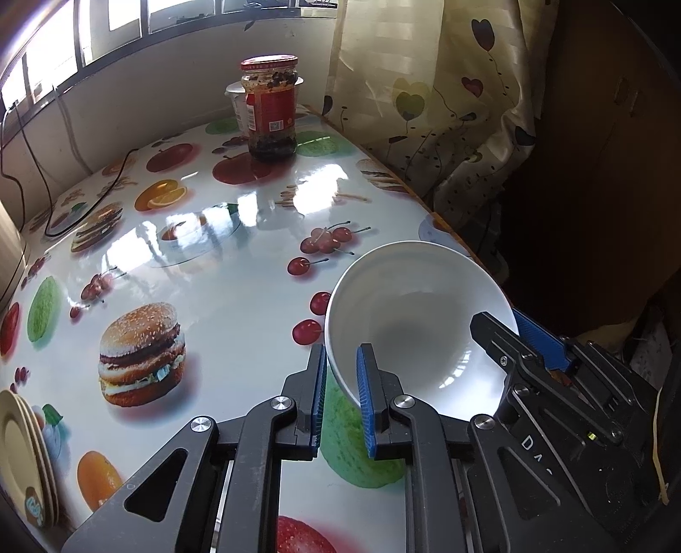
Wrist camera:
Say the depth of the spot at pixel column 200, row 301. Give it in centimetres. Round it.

19 centimetres

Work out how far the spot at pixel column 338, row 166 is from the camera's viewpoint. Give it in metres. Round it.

0.30 metres

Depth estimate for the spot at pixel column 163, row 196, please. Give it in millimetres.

259 millimetres

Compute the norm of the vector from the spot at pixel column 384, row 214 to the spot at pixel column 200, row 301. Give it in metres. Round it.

0.19 metres

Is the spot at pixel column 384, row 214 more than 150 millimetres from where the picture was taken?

yep

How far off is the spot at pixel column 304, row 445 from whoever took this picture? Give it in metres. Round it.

0.07 metres

